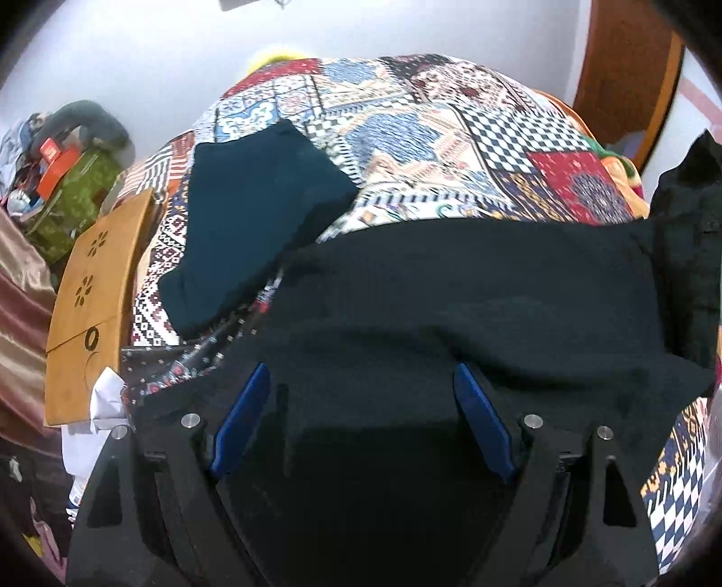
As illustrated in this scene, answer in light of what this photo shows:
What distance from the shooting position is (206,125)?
0.45 meters

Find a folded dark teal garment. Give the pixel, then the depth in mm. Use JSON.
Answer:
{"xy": [253, 217], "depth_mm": 290}

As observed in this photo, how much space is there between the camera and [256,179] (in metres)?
0.34

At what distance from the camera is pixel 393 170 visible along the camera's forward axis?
0.786 ft

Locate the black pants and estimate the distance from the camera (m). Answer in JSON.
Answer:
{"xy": [474, 294], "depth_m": 0.148}

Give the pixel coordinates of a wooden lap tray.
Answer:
(95, 307)

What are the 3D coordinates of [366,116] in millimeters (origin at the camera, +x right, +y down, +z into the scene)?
(5, -240, 328)

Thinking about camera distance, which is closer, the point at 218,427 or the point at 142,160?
the point at 218,427

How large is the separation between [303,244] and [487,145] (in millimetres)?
267

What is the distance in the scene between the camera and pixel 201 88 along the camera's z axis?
892 millimetres

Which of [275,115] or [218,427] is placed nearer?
[218,427]

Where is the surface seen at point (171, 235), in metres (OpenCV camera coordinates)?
(-0.296, -0.086, 0.350)

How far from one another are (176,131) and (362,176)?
1.41 meters

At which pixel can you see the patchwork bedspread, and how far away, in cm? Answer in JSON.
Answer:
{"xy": [451, 136], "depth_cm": 29.3}

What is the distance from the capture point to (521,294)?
14.4 centimetres

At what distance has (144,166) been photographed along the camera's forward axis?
609mm

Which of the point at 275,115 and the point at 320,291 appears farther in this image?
the point at 275,115

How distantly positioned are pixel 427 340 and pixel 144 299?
12.81 inches

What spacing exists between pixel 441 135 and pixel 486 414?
322 mm

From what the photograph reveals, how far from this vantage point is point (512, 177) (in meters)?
0.28

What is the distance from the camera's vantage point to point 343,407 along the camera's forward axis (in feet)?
0.40
